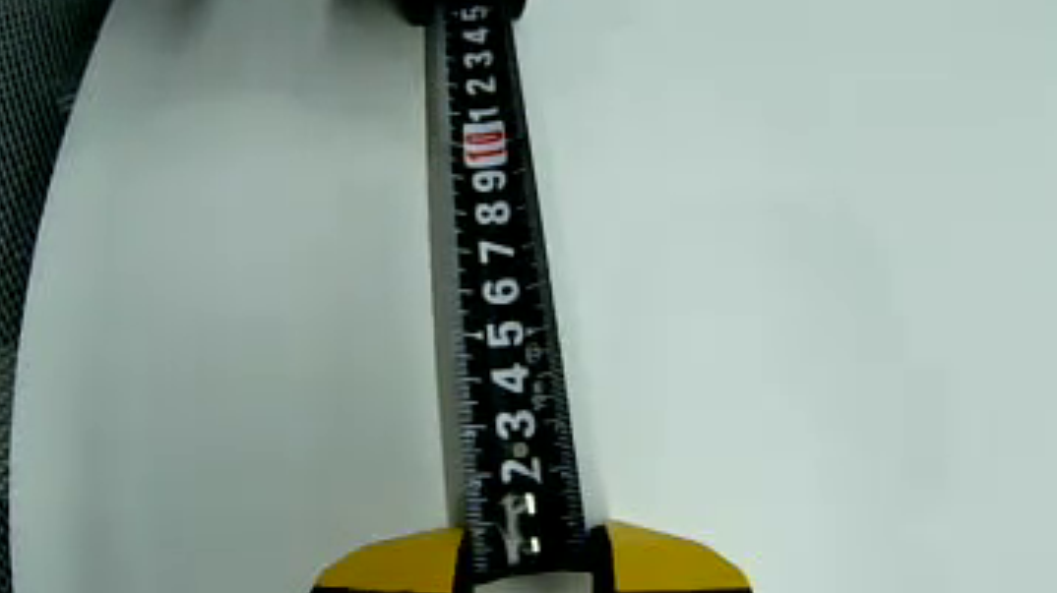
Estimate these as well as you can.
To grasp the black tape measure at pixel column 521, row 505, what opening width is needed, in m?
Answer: roughly 0.022 meters
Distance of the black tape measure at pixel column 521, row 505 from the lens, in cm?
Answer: roughly 10.9 centimeters
